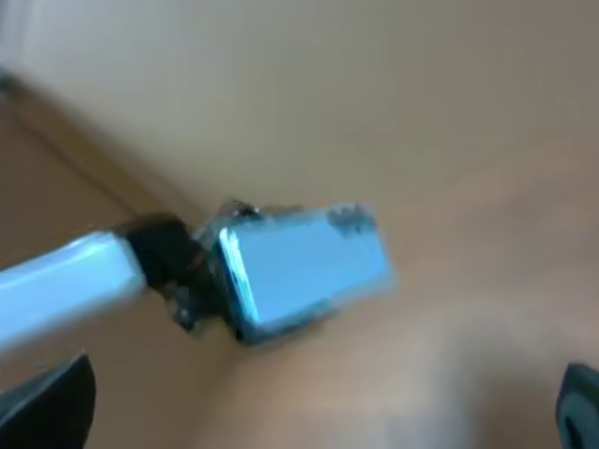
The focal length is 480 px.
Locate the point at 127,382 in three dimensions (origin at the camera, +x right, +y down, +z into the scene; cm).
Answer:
(-32.5, 30.0, 94.4)

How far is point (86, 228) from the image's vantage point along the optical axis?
1.05 m

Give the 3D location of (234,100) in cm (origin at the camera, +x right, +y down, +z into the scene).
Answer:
(-11.5, -22.1, 85.6)

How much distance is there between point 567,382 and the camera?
9.1 centimetres

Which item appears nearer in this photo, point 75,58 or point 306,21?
point 306,21

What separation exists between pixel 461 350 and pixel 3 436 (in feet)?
1.70

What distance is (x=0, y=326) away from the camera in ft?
1.24

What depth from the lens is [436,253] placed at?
0.71m

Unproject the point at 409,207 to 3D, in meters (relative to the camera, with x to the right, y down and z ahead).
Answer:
(0.200, -0.031, 0.862)

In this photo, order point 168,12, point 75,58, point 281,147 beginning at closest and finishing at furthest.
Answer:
point 168,12
point 281,147
point 75,58

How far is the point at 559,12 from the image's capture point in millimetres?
522

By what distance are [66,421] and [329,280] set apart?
288 millimetres

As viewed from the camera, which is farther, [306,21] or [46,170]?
[46,170]

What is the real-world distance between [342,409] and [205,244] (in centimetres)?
30.4

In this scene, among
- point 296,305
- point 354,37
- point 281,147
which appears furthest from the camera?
point 281,147

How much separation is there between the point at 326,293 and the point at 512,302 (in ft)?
0.86

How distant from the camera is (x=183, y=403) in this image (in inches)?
38.76

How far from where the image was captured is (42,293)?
0.40 metres

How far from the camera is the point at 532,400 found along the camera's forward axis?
413mm

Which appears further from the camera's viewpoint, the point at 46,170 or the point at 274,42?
the point at 46,170

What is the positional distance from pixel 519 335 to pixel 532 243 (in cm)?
13.0

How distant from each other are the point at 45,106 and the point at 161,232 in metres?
0.82

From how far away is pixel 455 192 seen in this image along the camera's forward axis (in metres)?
0.79
